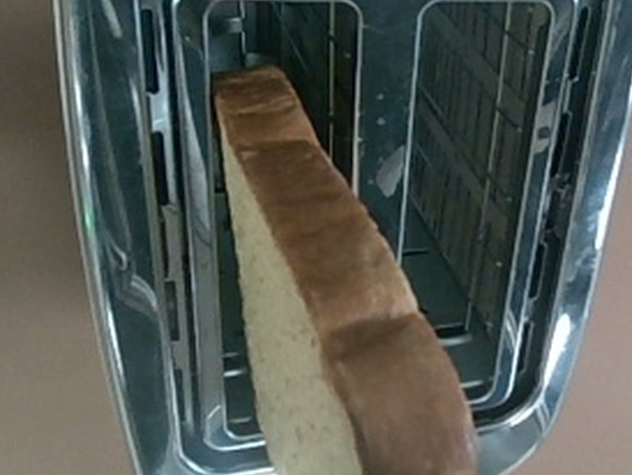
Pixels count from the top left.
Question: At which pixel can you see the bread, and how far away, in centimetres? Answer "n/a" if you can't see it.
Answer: (335, 333), 15.2 cm

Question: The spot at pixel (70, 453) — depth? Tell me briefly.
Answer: Depth: 51.4 cm.

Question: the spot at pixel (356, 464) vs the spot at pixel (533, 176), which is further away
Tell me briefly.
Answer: The spot at pixel (533, 176), by depth.

